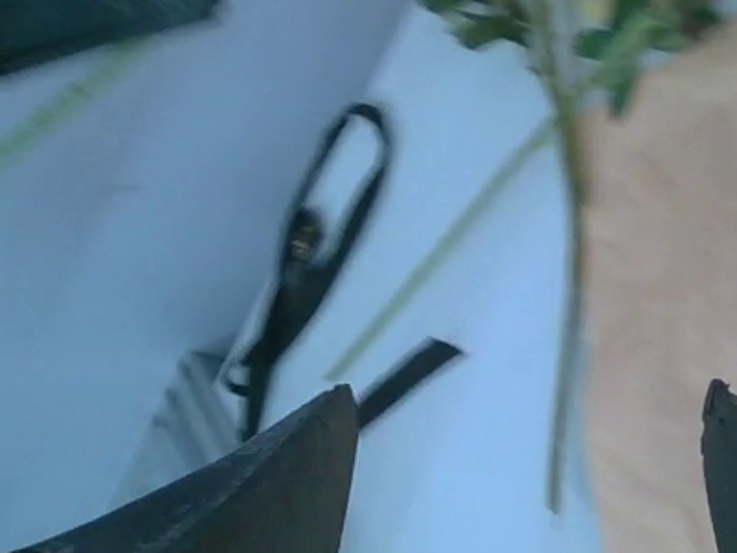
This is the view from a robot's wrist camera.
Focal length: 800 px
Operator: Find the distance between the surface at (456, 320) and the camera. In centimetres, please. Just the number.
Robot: 48.9
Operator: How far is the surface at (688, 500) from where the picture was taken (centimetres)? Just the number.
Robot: 32.4
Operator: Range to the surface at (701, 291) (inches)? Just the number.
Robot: 13.6
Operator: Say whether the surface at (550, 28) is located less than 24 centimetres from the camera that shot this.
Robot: No
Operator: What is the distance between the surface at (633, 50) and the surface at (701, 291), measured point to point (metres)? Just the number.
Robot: 0.155
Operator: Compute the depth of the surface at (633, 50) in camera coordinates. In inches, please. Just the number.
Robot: 16.8
